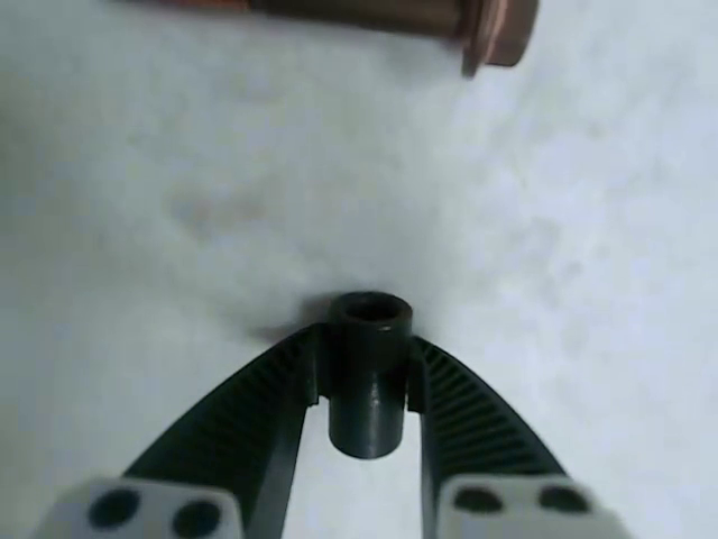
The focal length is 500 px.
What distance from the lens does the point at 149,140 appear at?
0.10 meters

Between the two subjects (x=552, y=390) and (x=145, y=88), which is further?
(x=552, y=390)

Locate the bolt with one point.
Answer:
[370,15]

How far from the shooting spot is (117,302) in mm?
112

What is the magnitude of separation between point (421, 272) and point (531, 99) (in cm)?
4.0

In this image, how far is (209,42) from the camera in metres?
0.09

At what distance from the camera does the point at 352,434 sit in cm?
12.0

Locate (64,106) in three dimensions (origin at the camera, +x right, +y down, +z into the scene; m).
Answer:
(-0.058, -0.031, 0.096)

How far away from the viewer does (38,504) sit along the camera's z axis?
137 mm

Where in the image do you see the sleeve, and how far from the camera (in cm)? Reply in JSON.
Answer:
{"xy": [368, 392], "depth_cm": 11.4}

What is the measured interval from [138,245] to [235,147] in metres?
0.03

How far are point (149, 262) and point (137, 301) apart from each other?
0.01 meters

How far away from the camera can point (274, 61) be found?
0.303 feet

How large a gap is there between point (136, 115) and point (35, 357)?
0.210 ft

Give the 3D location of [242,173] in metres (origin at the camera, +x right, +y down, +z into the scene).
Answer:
(-0.025, -0.019, 0.101)

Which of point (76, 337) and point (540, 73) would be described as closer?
point (540, 73)

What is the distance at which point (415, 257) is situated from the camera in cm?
10.7

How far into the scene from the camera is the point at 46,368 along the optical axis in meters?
0.12
